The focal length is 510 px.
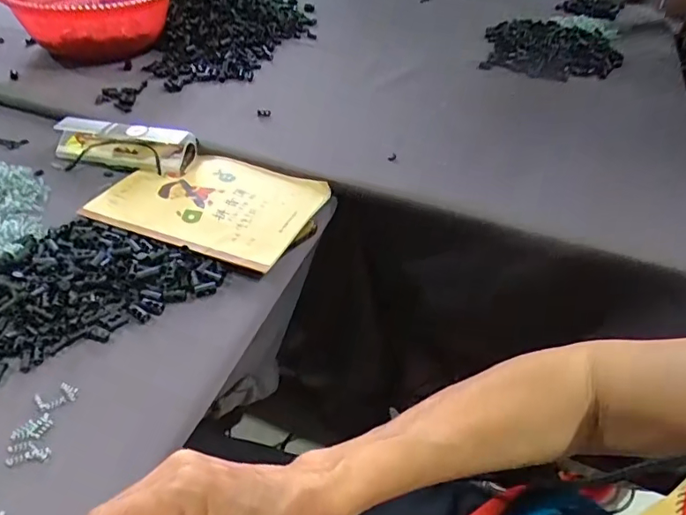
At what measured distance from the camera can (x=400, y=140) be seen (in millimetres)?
1065

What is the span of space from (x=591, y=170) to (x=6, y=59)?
41.01 inches

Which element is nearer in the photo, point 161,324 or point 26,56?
point 161,324

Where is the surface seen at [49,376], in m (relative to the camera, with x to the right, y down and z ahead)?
(-0.214, 0.087, 0.374)

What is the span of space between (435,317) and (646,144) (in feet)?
2.336

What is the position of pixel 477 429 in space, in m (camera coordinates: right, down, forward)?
(0.083, 0.105, 0.315)

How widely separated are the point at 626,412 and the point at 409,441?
0.473ft

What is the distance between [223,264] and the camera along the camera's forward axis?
0.457 meters

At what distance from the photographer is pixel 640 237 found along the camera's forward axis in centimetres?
118.9

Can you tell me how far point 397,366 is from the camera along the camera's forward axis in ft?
2.492

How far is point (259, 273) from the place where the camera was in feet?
1.476

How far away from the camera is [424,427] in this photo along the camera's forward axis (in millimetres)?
306

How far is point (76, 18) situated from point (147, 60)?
10.1 cm

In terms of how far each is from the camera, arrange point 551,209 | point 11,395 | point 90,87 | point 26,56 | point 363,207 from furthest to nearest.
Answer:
point 551,209, point 26,56, point 90,87, point 363,207, point 11,395

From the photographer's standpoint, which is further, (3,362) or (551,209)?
(551,209)

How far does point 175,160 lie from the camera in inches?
22.01

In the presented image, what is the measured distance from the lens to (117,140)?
56.3 cm

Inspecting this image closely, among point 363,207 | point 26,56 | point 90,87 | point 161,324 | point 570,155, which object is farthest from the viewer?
point 570,155

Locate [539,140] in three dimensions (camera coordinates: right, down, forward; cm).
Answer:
(36.7, -21.9, 96.0)

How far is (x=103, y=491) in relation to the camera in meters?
0.325

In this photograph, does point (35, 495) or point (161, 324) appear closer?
point (35, 495)

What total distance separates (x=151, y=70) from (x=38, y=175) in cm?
25.2

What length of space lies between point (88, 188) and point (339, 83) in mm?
464
